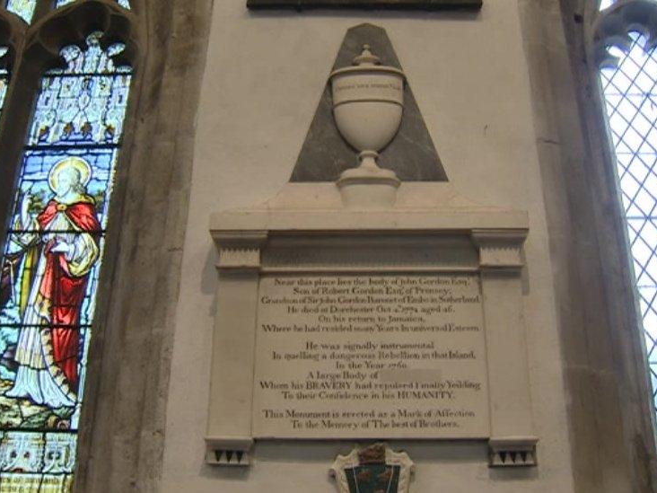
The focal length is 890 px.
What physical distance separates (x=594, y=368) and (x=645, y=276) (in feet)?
3.28

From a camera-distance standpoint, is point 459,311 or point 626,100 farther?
point 626,100

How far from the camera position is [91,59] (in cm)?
585

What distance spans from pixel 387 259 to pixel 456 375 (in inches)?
26.1

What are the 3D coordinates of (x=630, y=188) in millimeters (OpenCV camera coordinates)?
(1820, -352, 5315)

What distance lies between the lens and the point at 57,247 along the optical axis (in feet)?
17.2

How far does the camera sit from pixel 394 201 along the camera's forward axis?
4588mm

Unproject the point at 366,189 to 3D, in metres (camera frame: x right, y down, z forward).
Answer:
(0.20, -0.29, 4.57)

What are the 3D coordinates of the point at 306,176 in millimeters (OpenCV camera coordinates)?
(-116, -372, 4742)

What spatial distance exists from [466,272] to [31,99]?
10.1ft

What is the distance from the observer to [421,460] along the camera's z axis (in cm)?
409

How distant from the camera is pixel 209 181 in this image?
15.7ft

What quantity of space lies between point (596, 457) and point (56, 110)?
12.6ft

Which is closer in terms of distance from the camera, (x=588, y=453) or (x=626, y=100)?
(x=588, y=453)

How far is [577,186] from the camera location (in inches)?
187

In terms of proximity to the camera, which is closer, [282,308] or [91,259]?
[282,308]

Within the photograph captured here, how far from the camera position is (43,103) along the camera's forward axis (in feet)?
18.8

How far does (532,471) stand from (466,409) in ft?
1.38

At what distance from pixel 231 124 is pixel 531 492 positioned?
8.14ft

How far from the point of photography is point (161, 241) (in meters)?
4.68

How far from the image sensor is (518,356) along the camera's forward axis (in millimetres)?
4184
